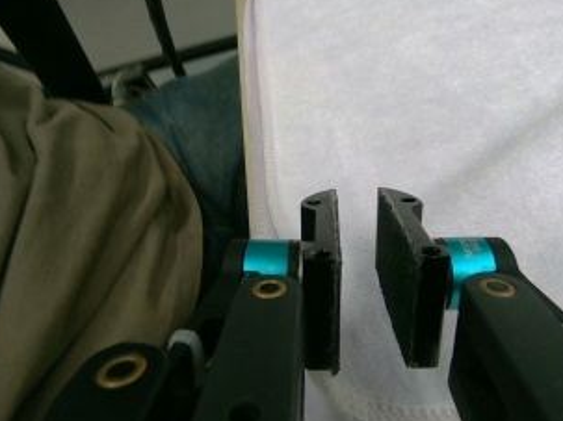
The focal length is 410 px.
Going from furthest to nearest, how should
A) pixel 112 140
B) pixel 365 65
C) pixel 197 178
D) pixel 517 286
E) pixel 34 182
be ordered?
1. pixel 197 178
2. pixel 112 140
3. pixel 34 182
4. pixel 365 65
5. pixel 517 286

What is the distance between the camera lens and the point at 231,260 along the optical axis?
8.5 cm

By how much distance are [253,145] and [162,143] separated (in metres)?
0.175

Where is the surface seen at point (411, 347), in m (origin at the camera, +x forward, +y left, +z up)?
(0.082, -0.027, -0.029)

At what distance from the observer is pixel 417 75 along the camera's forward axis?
0.191 metres

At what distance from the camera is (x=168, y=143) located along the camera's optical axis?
0.349 meters

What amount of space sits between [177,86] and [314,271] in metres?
0.345

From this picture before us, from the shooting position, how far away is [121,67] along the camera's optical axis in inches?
53.22

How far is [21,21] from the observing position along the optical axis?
0.404 m

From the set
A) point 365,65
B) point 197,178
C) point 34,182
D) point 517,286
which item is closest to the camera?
point 517,286

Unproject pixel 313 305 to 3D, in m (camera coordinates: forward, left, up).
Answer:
(0.082, -0.007, -0.019)

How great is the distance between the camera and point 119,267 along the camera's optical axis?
25.3 centimetres

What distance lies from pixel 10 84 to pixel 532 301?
1.097 feet

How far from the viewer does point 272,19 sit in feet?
0.779

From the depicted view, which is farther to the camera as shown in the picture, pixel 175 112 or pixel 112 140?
pixel 175 112

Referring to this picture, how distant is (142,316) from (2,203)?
0.095 m

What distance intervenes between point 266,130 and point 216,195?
15.1cm

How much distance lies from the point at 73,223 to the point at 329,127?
0.512ft

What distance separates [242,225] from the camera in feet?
1.081

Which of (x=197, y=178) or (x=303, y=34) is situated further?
(x=197, y=178)

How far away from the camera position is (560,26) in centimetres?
17.7

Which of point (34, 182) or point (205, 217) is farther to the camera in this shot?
point (205, 217)

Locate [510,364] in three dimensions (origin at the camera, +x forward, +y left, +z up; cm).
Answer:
(5.2, -3.1, -2.1)
